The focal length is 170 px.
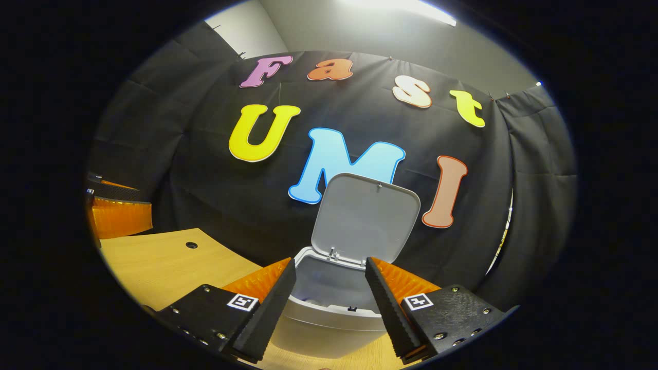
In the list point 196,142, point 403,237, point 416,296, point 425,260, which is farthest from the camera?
point 196,142

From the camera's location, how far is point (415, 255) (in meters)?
0.505

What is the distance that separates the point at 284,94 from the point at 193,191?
2.236 feet

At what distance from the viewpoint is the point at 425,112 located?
20.59 inches

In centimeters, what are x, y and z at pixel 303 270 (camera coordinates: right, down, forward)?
(-5.9, 19.4, 30.5)

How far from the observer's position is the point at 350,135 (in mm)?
540

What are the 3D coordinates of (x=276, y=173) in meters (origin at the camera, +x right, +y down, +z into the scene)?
(-0.195, -0.066, 0.560)

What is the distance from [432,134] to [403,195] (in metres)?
0.430

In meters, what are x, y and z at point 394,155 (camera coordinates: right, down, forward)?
(0.211, -0.130, 0.507)

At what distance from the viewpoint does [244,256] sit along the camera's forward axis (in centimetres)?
57.3

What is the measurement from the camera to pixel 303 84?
1.965 ft

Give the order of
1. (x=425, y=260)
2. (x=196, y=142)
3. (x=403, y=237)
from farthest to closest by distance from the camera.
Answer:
(x=196, y=142) > (x=425, y=260) > (x=403, y=237)

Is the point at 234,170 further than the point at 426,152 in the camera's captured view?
Yes

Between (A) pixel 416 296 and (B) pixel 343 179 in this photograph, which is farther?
(B) pixel 343 179

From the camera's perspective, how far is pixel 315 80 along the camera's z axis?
0.596m

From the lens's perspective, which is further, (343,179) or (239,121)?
(239,121)

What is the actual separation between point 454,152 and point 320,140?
1.732 ft

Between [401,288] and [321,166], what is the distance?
0.479m

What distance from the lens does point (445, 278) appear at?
0.467 m

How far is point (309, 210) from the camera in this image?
0.538 m

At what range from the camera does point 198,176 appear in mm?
592

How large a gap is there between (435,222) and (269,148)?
0.690m

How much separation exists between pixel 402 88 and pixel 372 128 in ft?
1.056
